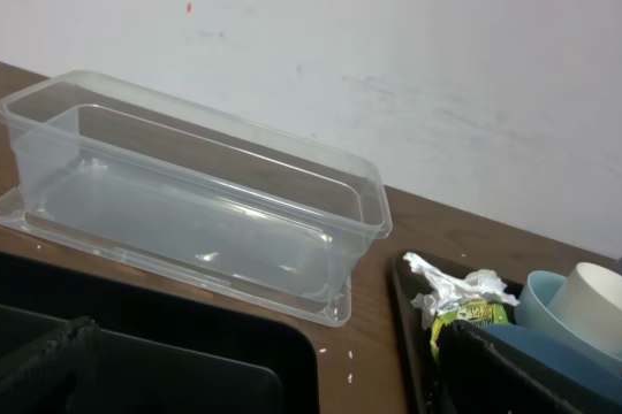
Prompt: Picture the camera frozen in place: which way must the black tray at (203, 358) move to reach the horizontal centre of the image?
Response: right

Prompt: Pretend the robot grabs the white cup at (592, 305) and brings it to the black tray at (203, 358). Does the gripper carry it left or right in the frame?
Response: left

Prompt: After a forward step of 2.1 inches, would the gripper's fingertips sit beyond the black tray at (203, 358)? (Y/N)
Response: N

